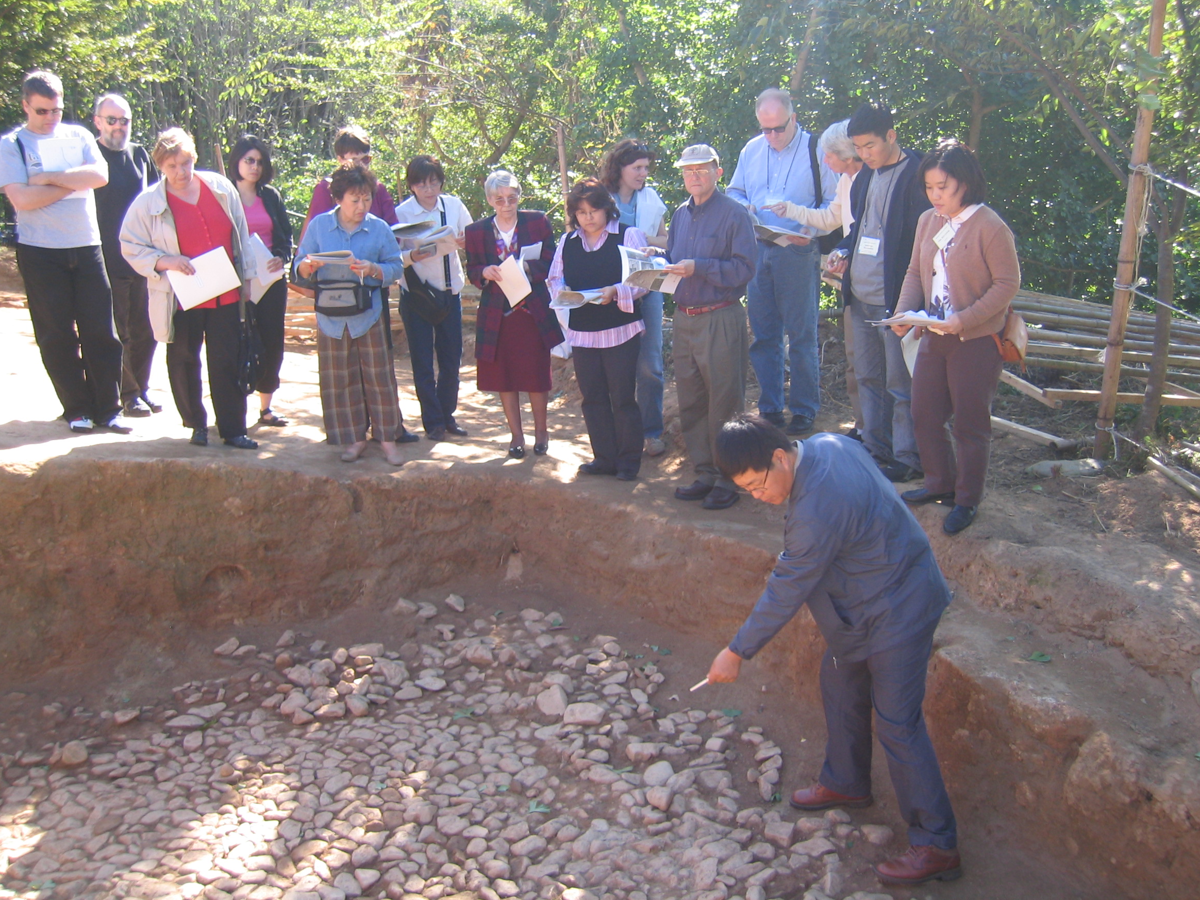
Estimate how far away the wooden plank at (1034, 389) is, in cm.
468.8
